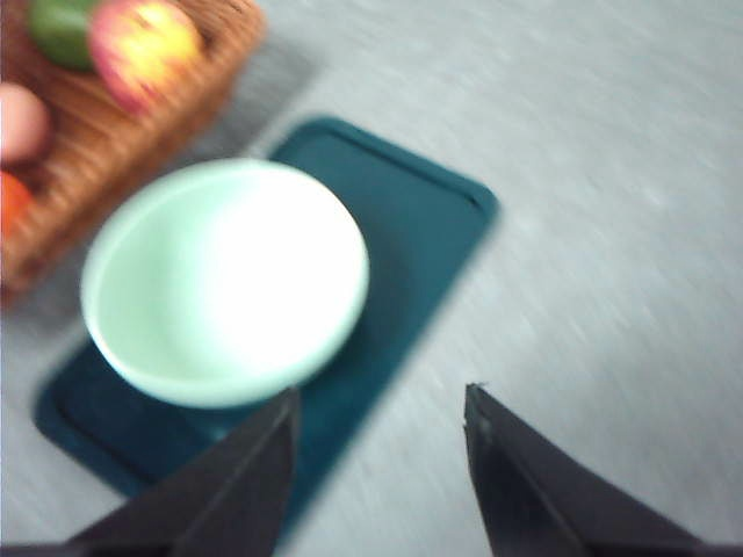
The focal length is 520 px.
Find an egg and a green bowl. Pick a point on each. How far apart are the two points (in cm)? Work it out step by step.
Egg: at (27, 118), depth ≈ 33.9 cm
Green bowl: at (225, 279), depth ≈ 31.3 cm
Gap in the image plane ≈ 17.0 cm
Depth gap = 33.9 − 31.3 = 2.6 cm
Total distance = √(gap in the image plane² + depth gap²) = √(17.0² + 2.6²) = 17.2 cm
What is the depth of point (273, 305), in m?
0.308
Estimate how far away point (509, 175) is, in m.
0.363
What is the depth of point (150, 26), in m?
0.324
